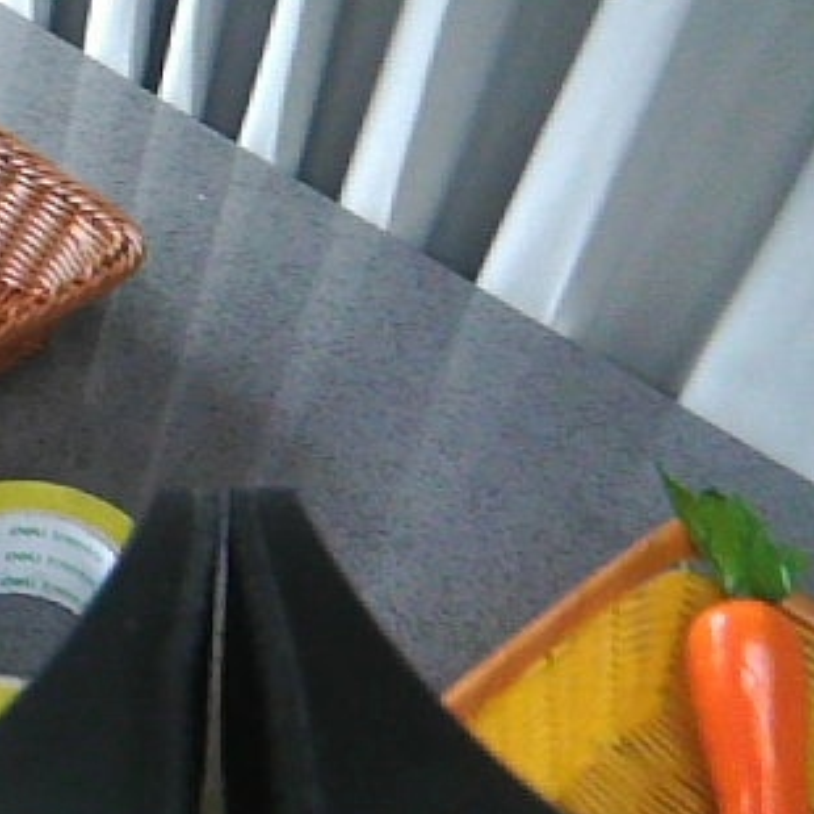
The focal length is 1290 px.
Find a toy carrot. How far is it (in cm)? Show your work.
Position in the image: (744, 660)
Edge pixels: (695, 705), (807, 692)
Span in pixels = sqrt((807 - 695)^2 + (705 - 692)^2) = 113 px
Physical span ≈ 4.0 cm
Depth = focal length * physical span / span in pixels = 1290 * 4.0 / 113 = 45.7 cm
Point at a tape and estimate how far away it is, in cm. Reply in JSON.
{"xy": [45, 542], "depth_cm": 51.8}
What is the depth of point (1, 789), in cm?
6.7
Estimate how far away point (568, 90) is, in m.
0.730
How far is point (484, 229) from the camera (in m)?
0.826
